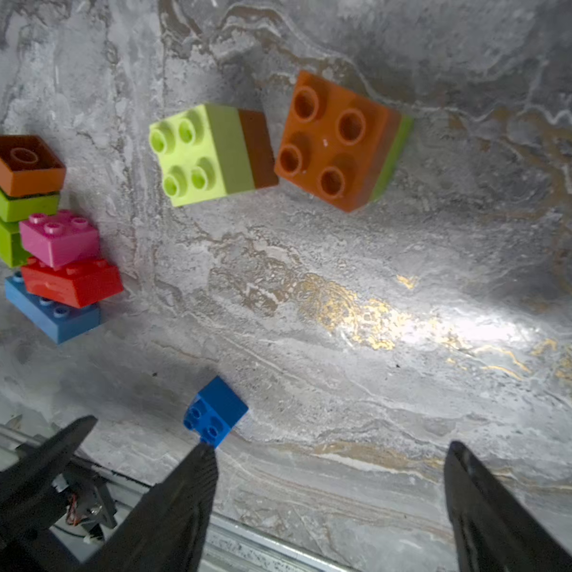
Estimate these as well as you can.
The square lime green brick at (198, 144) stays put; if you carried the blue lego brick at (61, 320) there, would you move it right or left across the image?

right

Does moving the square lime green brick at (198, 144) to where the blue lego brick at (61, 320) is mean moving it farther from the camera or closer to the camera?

farther

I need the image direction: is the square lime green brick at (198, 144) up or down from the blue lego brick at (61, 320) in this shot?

up

